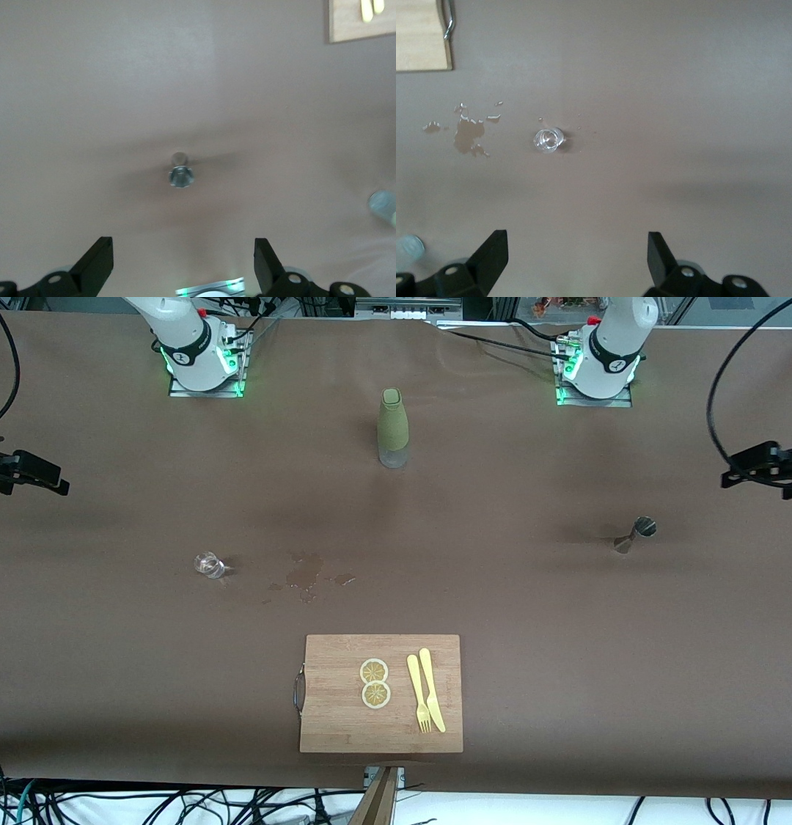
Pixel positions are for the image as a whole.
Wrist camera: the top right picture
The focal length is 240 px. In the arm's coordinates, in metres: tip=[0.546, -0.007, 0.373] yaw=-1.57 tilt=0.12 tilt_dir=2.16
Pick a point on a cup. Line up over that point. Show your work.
Cup: at (549, 140)
Going straight down, the gripper lands at: (606, 145)
Error right in the picture ~ -0.130 m
Error up in the picture ~ 0.010 m
Picture right, in the arm's axes = (cos(yaw), sin(yaw)) = (cos(-1.57), sin(-1.57)) = (0.001, -1.000)
Picture up, in the arm's axes = (-sin(yaw), cos(yaw)) = (1.000, 0.001)
Move = error right * picture right + error up * picture up = -0.130 * (0.001, -1.000) + 0.010 * (1.000, 0.001) = (0.010, 0.130) m
Goal = tip + move = (0.546, -0.007) + (0.010, 0.130) = (0.556, 0.123) m
Distance to move = sqrt(0.010**2 + 0.130**2) = 0.130 m
Lined up to begin with (within 0.02 m)? 0.130 >= 0.02, so no
